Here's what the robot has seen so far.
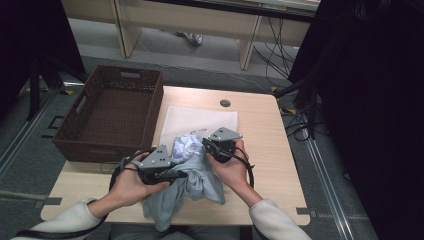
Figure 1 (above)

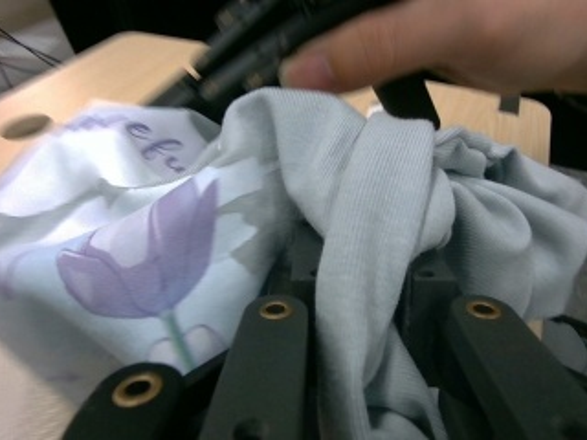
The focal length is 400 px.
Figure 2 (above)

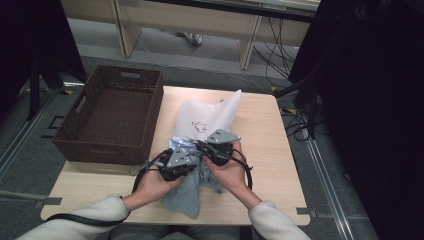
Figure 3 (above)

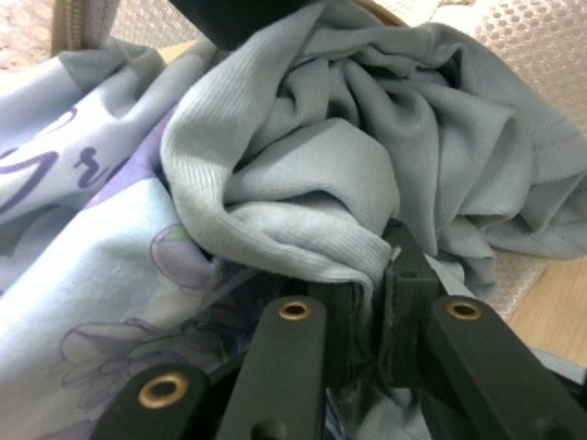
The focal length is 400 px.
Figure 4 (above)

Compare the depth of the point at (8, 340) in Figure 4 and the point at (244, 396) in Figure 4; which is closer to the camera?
The closer one is the point at (244, 396) in Figure 4.

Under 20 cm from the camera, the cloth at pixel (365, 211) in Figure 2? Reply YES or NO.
YES

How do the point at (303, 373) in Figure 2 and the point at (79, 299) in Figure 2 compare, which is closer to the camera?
The point at (303, 373) in Figure 2 sits closer.

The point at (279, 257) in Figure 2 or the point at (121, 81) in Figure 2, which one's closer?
Closer: the point at (279, 257) in Figure 2

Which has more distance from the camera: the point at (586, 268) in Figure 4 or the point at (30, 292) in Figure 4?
The more distant is the point at (586, 268) in Figure 4.

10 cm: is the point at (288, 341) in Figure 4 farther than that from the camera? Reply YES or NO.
NO

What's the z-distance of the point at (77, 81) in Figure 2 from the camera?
51.5 cm from the camera.

